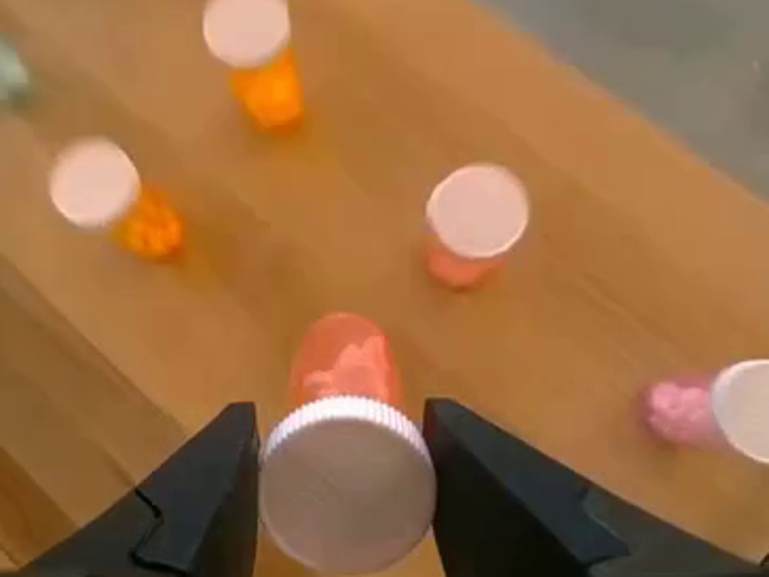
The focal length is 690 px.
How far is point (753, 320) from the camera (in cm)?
23.2
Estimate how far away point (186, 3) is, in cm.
28.4
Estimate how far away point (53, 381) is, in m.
0.424
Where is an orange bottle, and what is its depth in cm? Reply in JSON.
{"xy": [347, 472], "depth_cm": 9.5}
